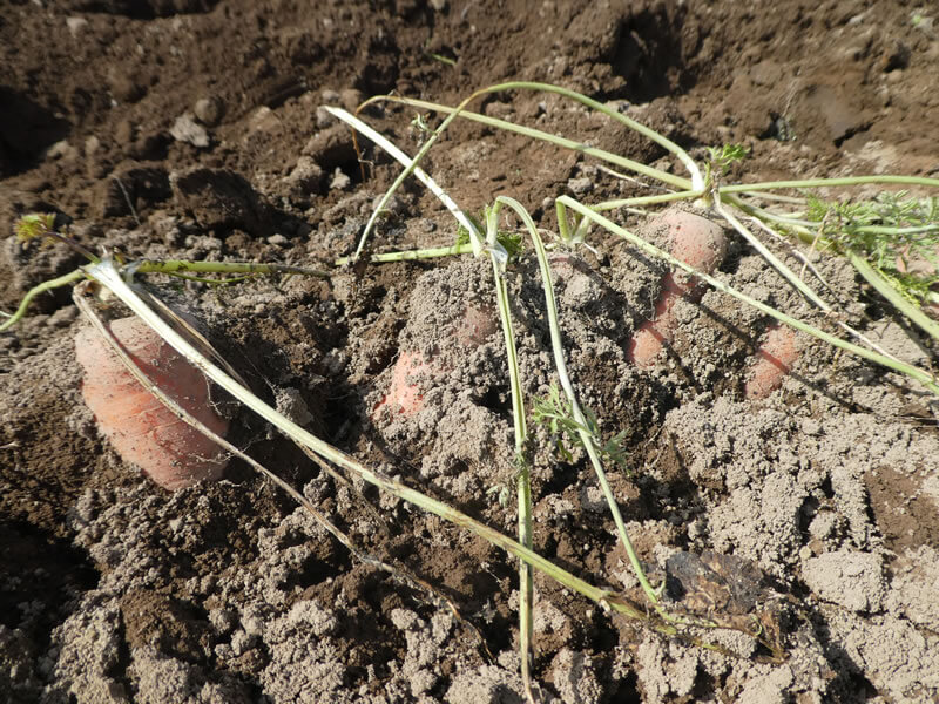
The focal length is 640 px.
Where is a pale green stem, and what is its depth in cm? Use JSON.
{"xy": [342, 458], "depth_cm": 22.4}
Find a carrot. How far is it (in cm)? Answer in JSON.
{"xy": [144, 410], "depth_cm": 26.6}
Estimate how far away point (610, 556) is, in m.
0.260
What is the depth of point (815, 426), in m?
0.284
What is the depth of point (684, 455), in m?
0.283
